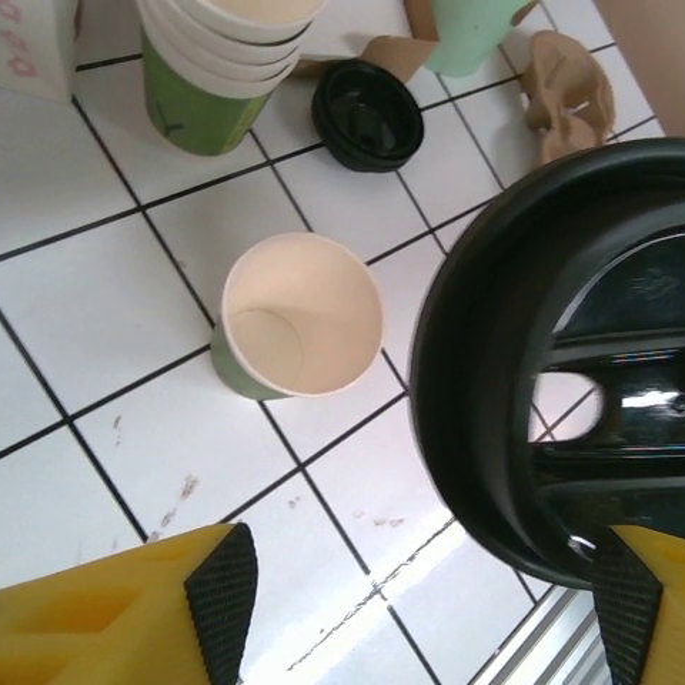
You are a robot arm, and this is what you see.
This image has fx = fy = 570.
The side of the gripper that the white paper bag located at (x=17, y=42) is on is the left.
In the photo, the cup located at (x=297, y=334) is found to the left of the gripper.
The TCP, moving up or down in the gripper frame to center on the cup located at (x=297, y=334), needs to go 96 millimeters down.
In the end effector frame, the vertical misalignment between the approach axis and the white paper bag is 85 millimeters up.
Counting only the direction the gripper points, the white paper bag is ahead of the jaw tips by 284 millimeters.
